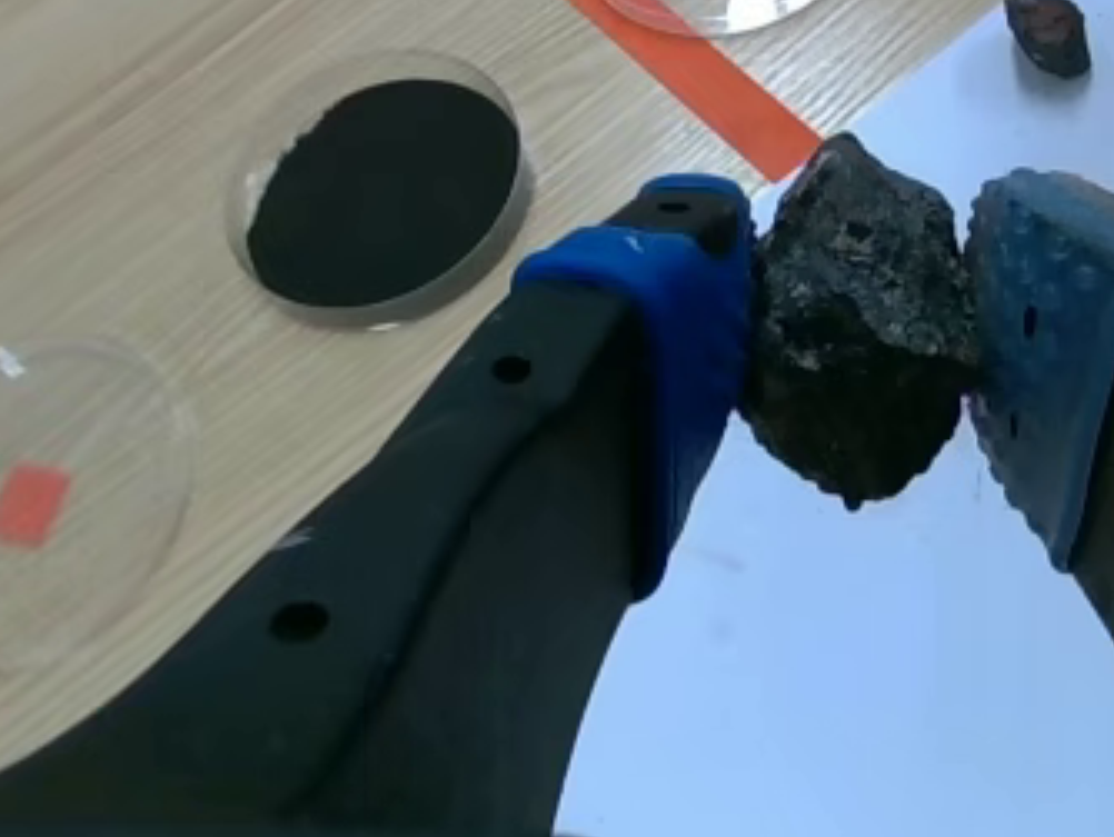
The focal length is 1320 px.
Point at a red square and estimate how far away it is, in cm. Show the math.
Location: (21, 518)
Opposite edges: (8, 544), (47, 467)
Span in pixels = √((47 - 8)² + (544 - 467)²) = 86 px
Real span ≈ 2.2 cm
Depth = focal length × real span / span in pixels = 1320 × 2.2 / 86 = 33.8 cm
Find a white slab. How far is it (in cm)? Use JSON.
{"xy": [875, 768], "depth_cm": 28.5}
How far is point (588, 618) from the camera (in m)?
0.114
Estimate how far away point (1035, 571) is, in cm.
30.2
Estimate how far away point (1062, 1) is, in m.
0.362
